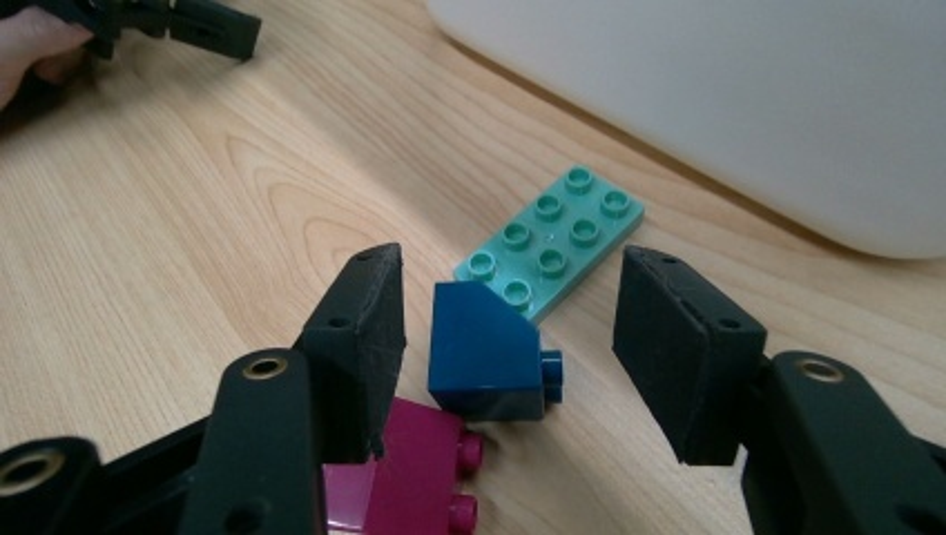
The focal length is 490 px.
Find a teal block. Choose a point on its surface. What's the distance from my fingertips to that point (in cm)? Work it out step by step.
Where the fingertips would meet: at (510, 295), depth ≈ 11.2 cm
Teal block: at (556, 239), depth ≈ 16.5 cm
Ahead = object depth − fingertip depth = 16.5 − 11.2 = 5.3 cm
Right of the fingertips ≈ 2.0 cm
Down from the fingertips ≈ -1.6 cm
Straight-line distance = √(ahead² + right² + down²) = √(5.3² + 2.0² + (-1.6)²) = 5.9 cm
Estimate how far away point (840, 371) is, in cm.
6.8
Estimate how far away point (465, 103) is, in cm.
22.1
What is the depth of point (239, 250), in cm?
19.6
